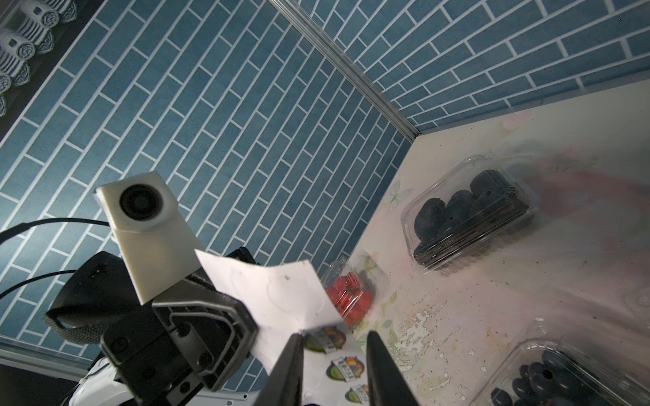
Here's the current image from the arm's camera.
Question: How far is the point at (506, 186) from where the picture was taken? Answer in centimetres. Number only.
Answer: 33.6

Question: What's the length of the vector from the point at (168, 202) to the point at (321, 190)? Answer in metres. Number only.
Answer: 0.580

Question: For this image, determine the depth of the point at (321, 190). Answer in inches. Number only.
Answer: 29.1

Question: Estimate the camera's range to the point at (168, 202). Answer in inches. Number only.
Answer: 6.6

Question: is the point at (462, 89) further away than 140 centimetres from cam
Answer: no

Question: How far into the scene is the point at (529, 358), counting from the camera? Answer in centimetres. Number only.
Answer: 28.7

